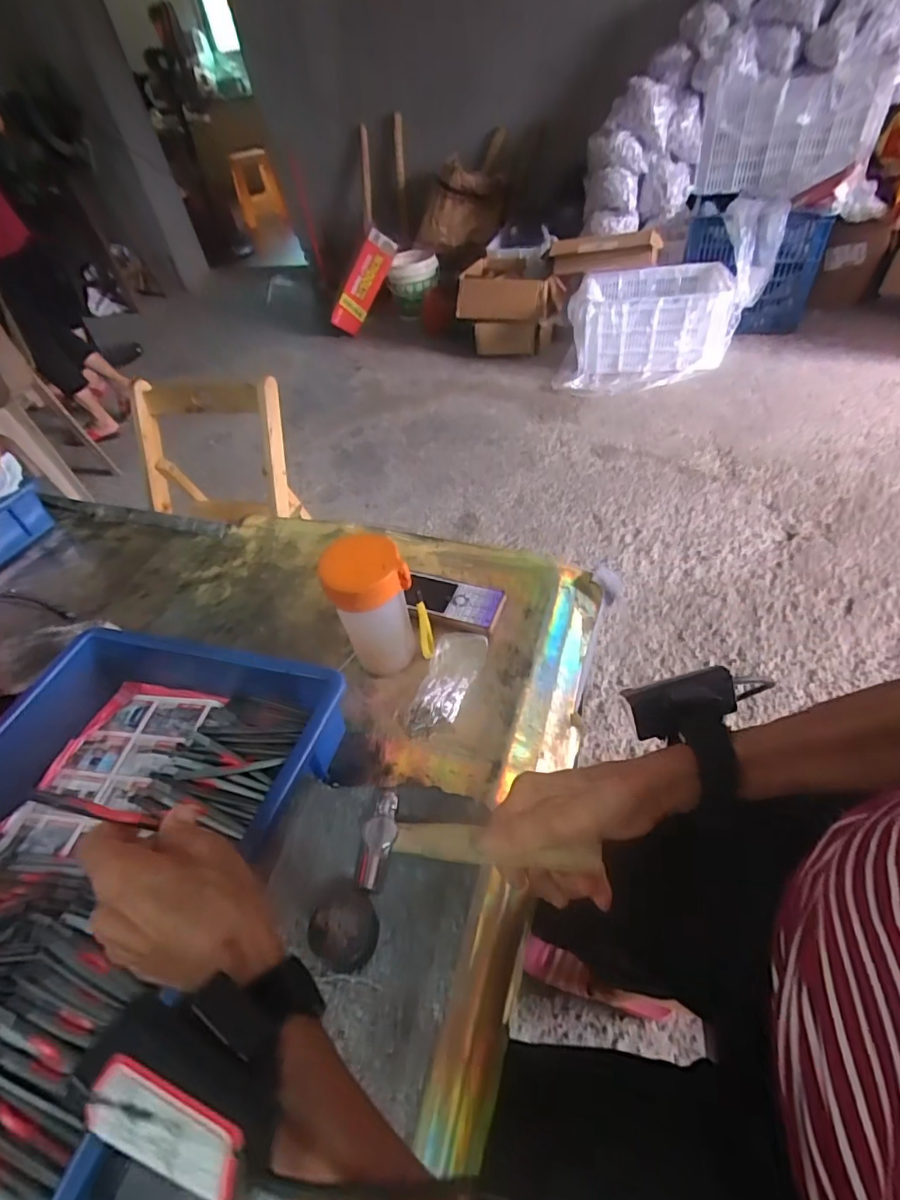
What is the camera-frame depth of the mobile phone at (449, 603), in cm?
57.3
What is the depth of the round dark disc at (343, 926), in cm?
31.9
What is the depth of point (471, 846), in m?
0.330
